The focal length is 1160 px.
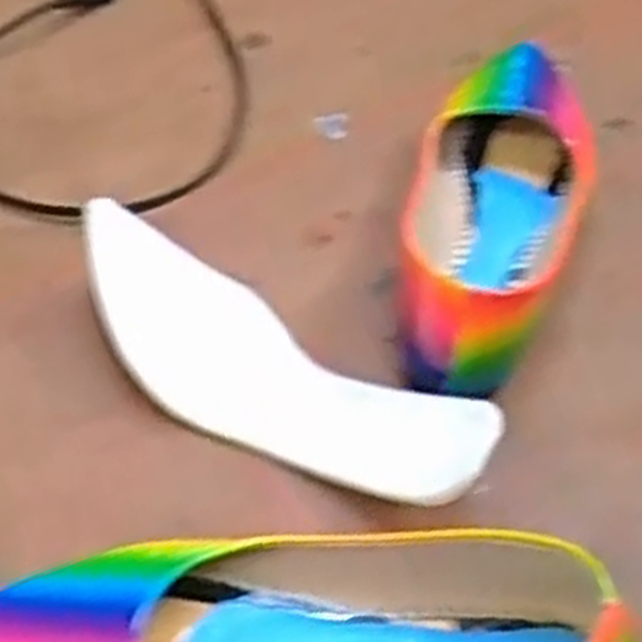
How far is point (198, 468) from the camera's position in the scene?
505 millimetres

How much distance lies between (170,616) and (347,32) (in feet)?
1.503

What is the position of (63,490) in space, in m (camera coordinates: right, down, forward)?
(-0.109, 0.072, 0.493)

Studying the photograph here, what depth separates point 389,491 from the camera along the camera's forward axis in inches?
18.67

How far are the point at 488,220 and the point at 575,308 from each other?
71 mm

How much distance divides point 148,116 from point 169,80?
40 millimetres

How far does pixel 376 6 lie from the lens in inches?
31.83

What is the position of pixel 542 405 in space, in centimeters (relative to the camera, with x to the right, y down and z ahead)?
(11.0, 4.3, 57.1)

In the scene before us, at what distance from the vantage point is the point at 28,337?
21.71 inches

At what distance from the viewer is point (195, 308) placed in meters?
0.545

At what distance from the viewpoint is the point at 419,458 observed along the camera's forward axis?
1.568 ft

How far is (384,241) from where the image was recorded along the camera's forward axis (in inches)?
23.72

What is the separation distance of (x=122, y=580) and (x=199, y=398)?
0.344 feet

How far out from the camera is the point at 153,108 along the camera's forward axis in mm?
682

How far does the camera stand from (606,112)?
0.723m

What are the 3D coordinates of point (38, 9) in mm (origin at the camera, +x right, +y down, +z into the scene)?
(-177, -194, 751)
